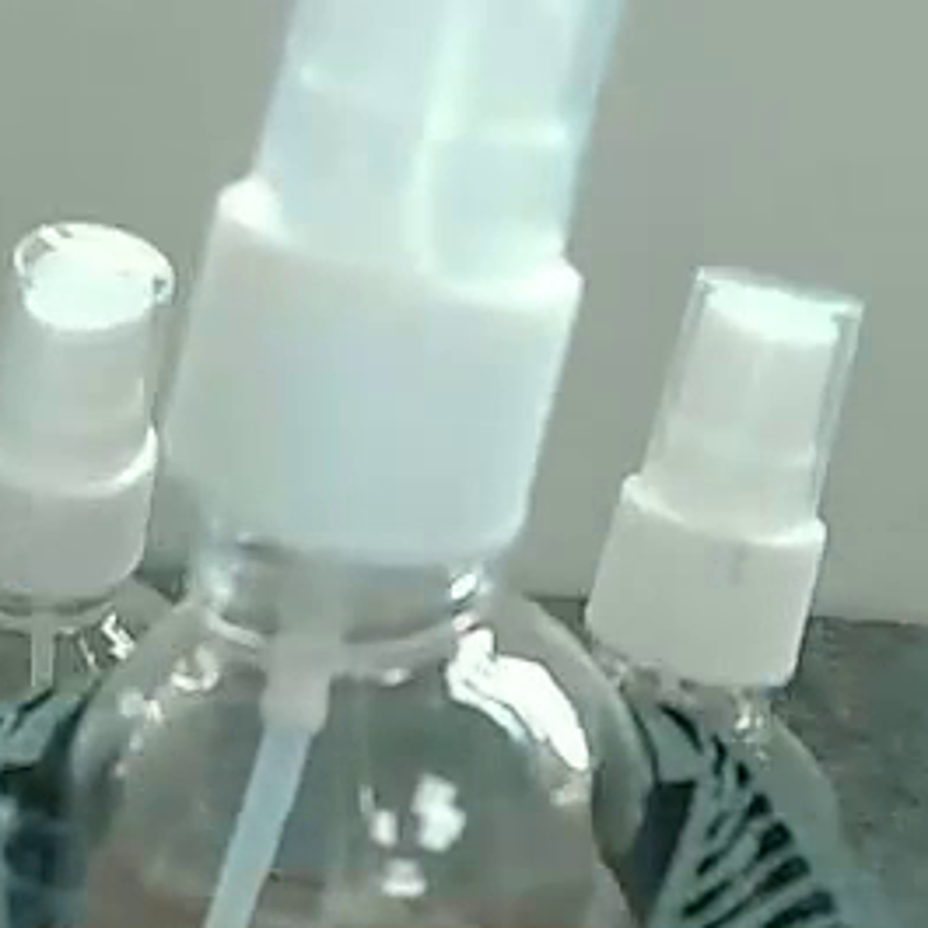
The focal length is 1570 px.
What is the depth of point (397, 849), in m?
0.103
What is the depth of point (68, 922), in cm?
10.7
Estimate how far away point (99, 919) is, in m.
0.106
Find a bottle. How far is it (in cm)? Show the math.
Position in the image: (698, 611)
Edges: (607, 544), (820, 555)
Size in the image = √((820 - 607)² + (555 - 544)²) = 213 px
Physical size ≈ 2.2 cm
Depth = focal length × physical size / size in the image = 1570 × 2.2 / 213 = 16.2 cm
